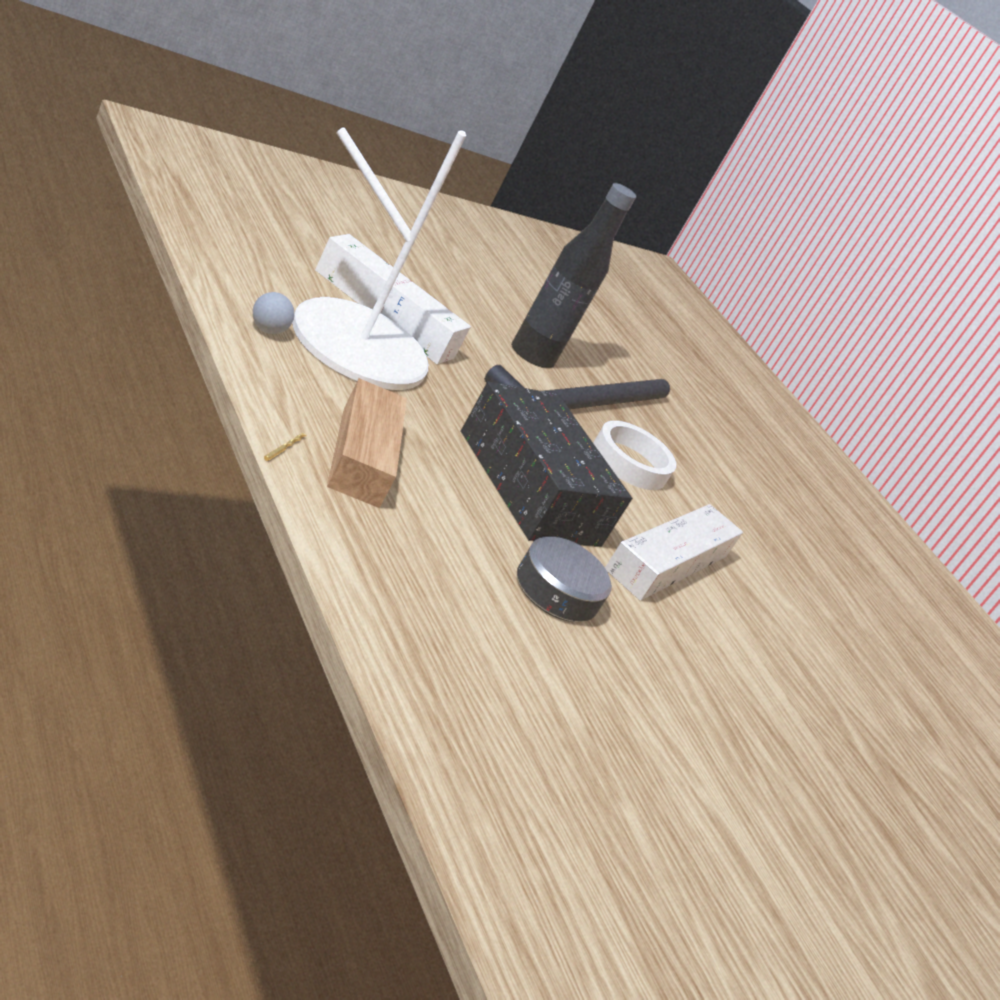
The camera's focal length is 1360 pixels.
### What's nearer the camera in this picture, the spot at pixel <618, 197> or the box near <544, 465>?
box near <544, 465>

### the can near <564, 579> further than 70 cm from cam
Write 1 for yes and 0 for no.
1

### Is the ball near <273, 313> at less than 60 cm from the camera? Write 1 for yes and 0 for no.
0

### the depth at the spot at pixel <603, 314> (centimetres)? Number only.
187

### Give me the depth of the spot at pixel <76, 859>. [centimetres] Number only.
190

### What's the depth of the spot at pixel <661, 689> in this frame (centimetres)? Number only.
121

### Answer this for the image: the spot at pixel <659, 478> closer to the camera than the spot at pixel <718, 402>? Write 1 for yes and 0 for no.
1

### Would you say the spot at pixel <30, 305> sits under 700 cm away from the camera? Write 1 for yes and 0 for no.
1

